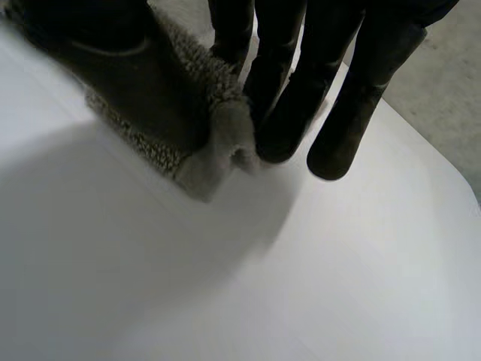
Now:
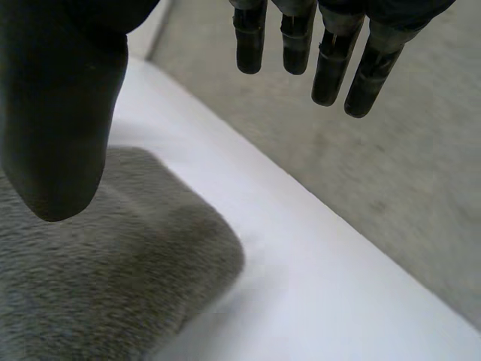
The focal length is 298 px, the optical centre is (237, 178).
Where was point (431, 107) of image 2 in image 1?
out of view
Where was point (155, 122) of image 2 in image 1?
out of view
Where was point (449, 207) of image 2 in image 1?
out of view
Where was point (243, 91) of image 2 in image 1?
out of view
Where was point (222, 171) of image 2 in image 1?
out of view
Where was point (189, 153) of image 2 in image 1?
out of view
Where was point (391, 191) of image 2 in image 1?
out of view
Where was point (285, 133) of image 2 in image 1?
out of view
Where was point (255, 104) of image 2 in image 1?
out of view
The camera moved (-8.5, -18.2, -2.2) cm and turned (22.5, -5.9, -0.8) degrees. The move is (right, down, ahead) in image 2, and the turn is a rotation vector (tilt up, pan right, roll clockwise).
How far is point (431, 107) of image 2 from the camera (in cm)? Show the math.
In image 1: out of view, so can't triangulate
Estimated depth ≈ 55.4 cm
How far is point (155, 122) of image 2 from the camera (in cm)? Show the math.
In image 1: out of view, so can't triangulate
Estimated depth ≈ 55.4 cm
